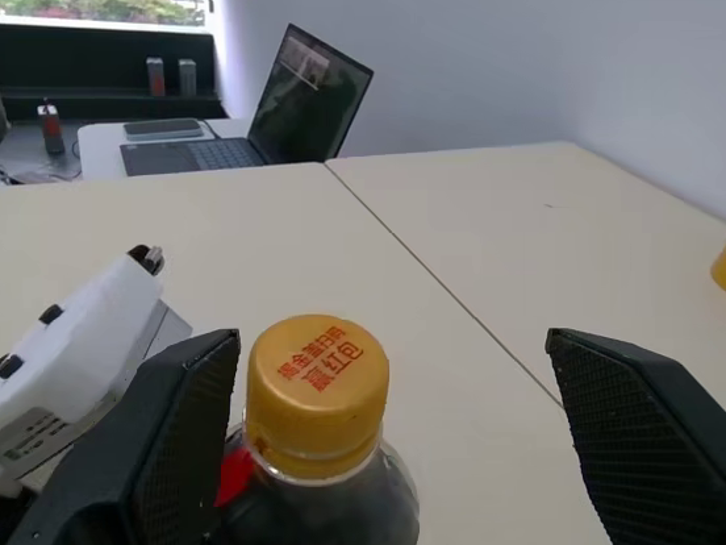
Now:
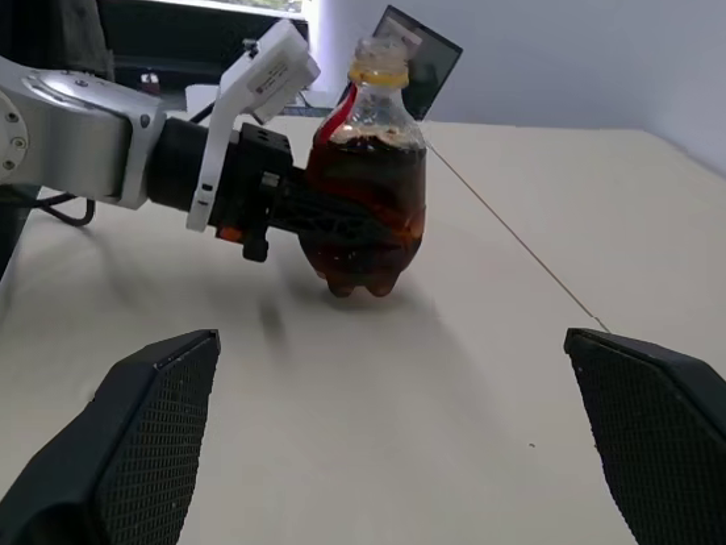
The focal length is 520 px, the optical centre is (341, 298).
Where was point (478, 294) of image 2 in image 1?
[427, 403]
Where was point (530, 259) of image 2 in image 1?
[481, 336]
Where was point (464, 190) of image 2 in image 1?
[395, 247]
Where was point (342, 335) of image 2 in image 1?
hidden
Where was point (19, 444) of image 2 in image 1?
out of view
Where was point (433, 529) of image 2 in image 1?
out of view
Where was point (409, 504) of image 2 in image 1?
out of view
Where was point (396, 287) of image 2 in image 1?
hidden
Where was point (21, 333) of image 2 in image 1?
out of view
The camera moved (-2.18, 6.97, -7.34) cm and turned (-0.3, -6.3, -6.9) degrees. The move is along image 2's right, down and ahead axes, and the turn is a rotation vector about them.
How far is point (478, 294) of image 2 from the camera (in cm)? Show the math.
Match in image 1: (427, 403)
Lens distortion: small
Corrected for the turn = (427, 403) rotated by (0.3, 6.3, 6.9) degrees = (473, 416)
Shift in y = 416 - 294 = 122 px
Pixels from centre = 416 - 298 = 118 px
Depth = (focal length × move down - pixels from centre × move ahead) / shift = (520 × 6.97 - 118 × (-7.34)) / 122 = (3624.4 - (-866.12)) / 122 = 4490.52 / 122 = 36.8 cm
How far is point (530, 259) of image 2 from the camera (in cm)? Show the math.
Match in image 1: (481, 336)
Lens distortion: small
Corrected for the turn = (481, 336) rotated by (0.3, 6.3, 6.9) degrees = (539, 355)
Shift in y = 355 - 259 = 96 px
Pixels from centre = 355 - 298 = 57 px
Depth = (focal length × move down - pixels from centre × move ahead) / shift = (520 × 6.97 - 57 × (-7.34)) / 96 = (3624.4 - (-418.38)) / 96 = 4042.78 / 96 = 42.1 cm
